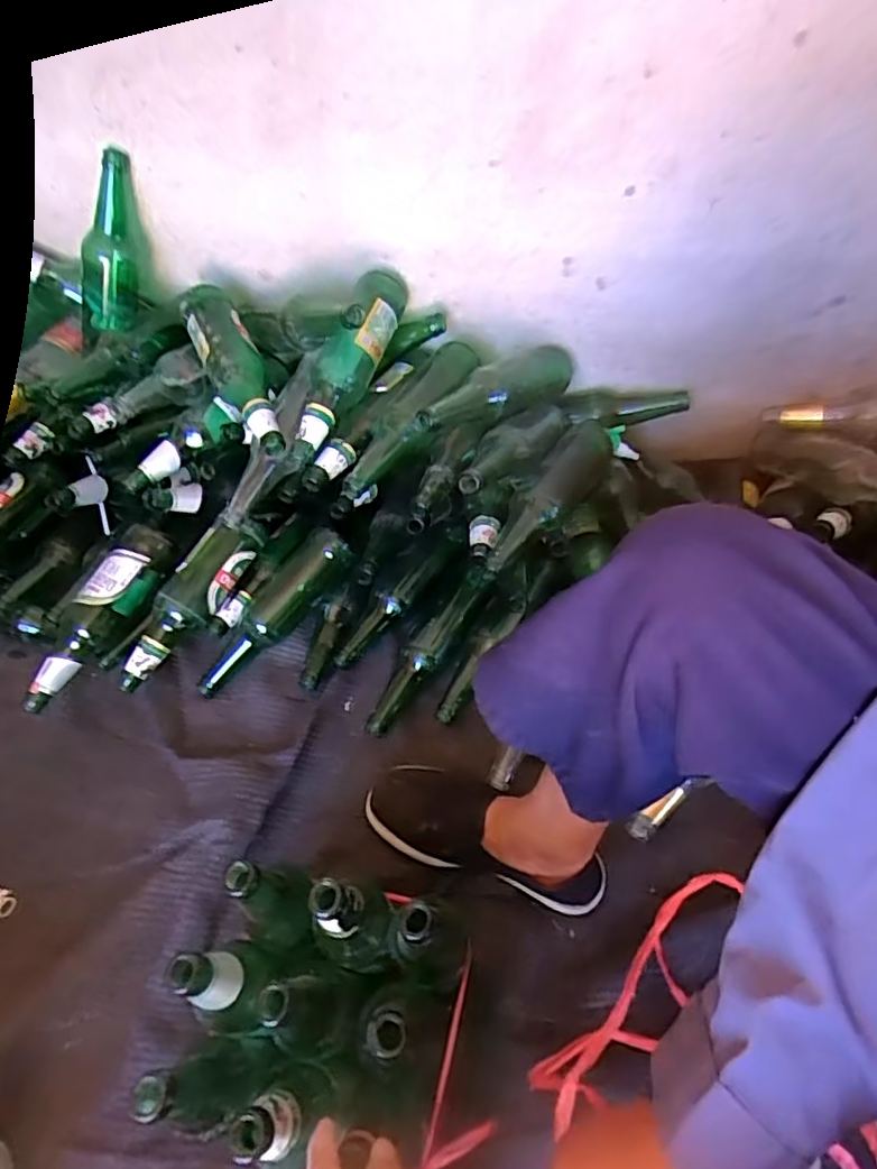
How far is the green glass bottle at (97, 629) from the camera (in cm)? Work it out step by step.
Endpoints: (163, 533), (24, 708)
Real size ≈ 28.5 cm
Apparent size = √((163 − 24)² + (708 − 533)²) = 223 px
Focal length ≈ 660 px
Depth = focal length × real size / apparent size = 660 × 28.5 / 223 = 84.3 cm
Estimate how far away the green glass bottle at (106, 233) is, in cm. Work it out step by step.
Endpoints: (108, 146), (108, 335)
Real size ≈ 23.9 cm
Apparent size = 335 − 146 = 189 px
Depth = focal length × real size / apparent size = 660 × 23.9 / 189 = 83.5 cm
